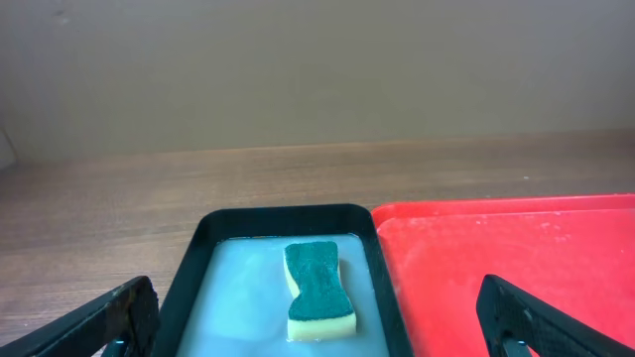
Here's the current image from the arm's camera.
1. Which of the red tray located at x=552, y=242 and the sponge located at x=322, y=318 has the smaller distance to the fingertips?
The sponge.
2. What's the z-distance of the small black-rimmed tray located at x=228, y=298 from the camera? [m]
0.302 m.
3. In the wrist camera image, does the gripper need to move up or down to point straight at the small black-rimmed tray located at x=228, y=298?
Down.
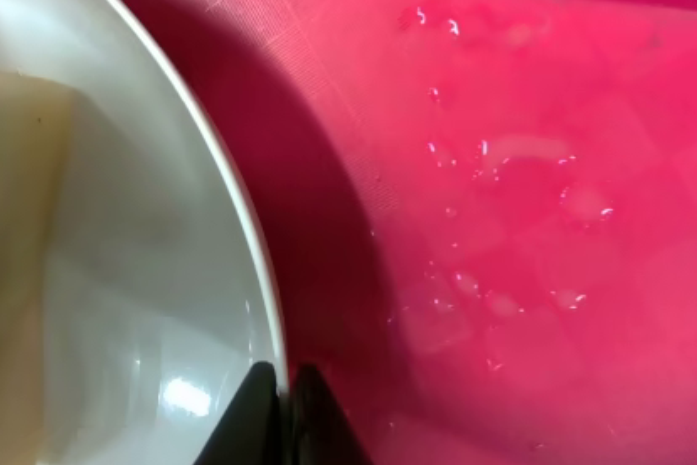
4. What's the z-distance of the red tray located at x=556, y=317 from the camera? [m]
0.088 m.
5. In the wrist camera image, does the gripper need to move up or down to point straight at the red tray?
Up.
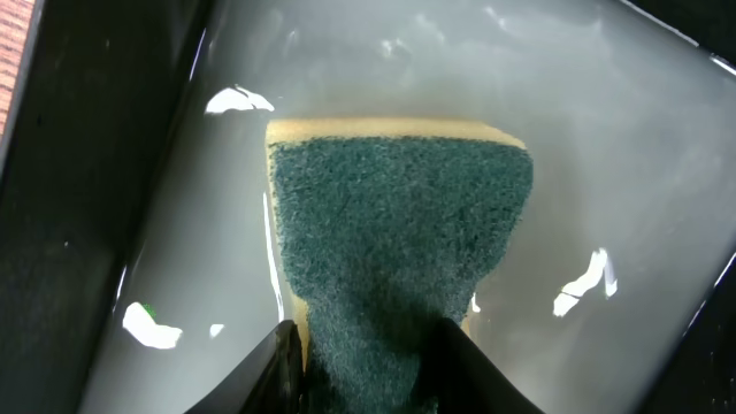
6. What's the z-distance of the sponge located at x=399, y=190 from the camera? [m]
0.076 m.
7. In the wrist camera image, does the gripper need to move up or down to point straight at the sponge?
Up.
